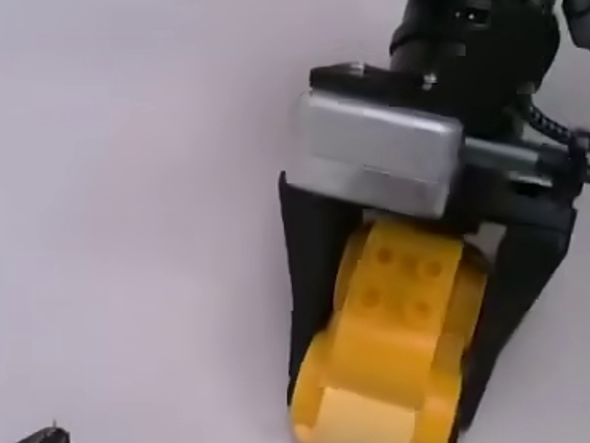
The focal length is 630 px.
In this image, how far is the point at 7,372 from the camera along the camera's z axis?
255 mm

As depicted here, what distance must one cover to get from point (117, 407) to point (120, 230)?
0.266 ft

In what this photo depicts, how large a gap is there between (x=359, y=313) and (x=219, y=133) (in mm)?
144

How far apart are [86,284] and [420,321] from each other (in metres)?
0.147

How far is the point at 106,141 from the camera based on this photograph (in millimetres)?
320

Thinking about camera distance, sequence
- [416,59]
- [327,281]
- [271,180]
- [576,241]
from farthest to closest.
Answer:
[271,180] → [576,241] → [327,281] → [416,59]

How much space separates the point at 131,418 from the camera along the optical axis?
9.48 inches

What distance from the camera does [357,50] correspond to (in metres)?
0.346

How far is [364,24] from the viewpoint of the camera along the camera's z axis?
359mm

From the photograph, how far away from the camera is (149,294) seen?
27.0 cm

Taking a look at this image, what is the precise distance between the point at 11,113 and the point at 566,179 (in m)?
0.271

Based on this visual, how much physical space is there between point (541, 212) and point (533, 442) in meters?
0.091

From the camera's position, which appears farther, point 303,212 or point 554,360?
point 554,360

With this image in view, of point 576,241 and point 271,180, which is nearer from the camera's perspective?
point 576,241

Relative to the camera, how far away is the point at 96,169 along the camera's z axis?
0.310 meters

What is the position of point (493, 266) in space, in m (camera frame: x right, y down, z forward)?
(0.066, 0.015, 0.202)

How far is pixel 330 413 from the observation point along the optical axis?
21.2 centimetres

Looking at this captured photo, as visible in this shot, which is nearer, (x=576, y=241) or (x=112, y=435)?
(x=112, y=435)

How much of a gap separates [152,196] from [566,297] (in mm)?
192

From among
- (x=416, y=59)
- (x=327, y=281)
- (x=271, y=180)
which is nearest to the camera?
(x=416, y=59)

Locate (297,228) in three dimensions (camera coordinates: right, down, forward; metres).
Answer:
(0.001, 0.003, 0.220)

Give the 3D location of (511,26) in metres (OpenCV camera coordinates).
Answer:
(0.071, -0.065, 0.201)

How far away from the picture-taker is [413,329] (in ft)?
0.671
